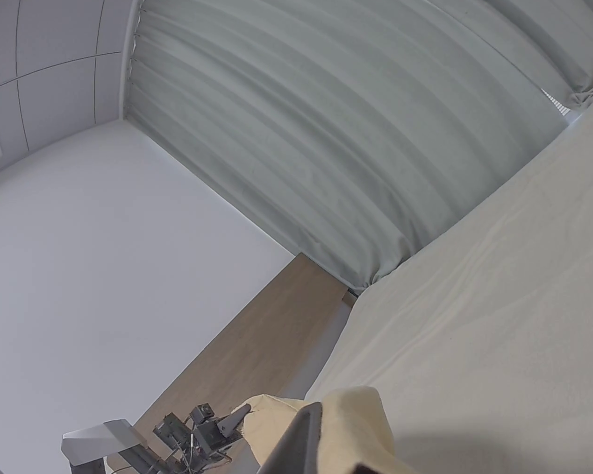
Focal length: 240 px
What's the range from the camera to point (x=246, y=349)?
[1] 0.512m [2] 0.251m [3] 1.047m [4] 0.123m
3
What's the range from the camera to point (x=276, y=163)?
[1] 4.681m [2] 3.120m [3] 1.387m [4] 2.080m
3
What's the range from the camera to point (x=239, y=377)?
[1] 0.090m [2] 0.431m [3] 0.196m [4] 0.947m
4
What's the range from the camera to point (x=318, y=233)?
[1] 1.469m [2] 0.960m [3] 0.627m
1
